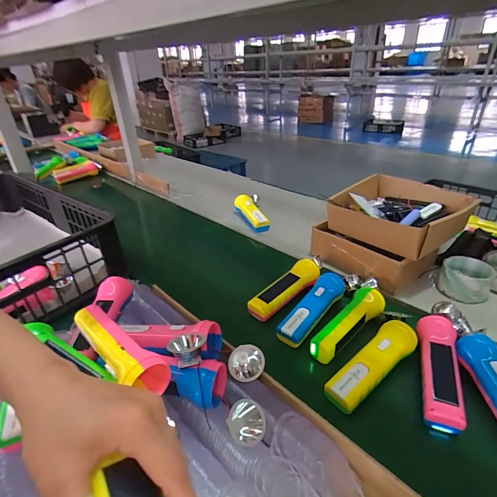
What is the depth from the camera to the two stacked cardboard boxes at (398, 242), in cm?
66.0
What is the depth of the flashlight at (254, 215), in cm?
86.9
